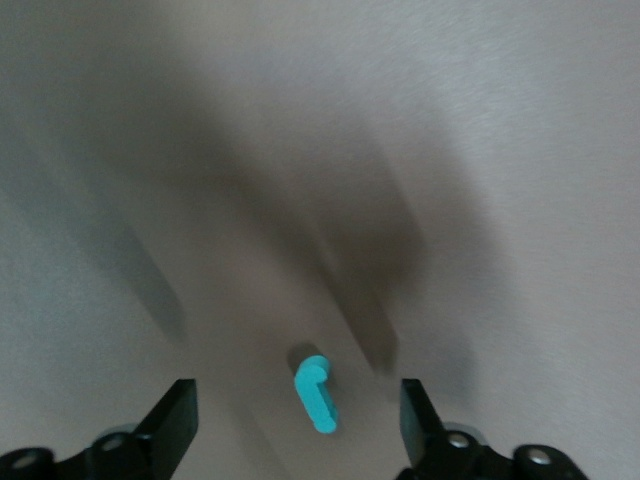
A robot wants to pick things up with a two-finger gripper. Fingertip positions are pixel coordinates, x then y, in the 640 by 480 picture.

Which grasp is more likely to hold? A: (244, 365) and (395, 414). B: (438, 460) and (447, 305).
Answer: A

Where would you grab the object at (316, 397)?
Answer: [[279, 389], [359, 387]]

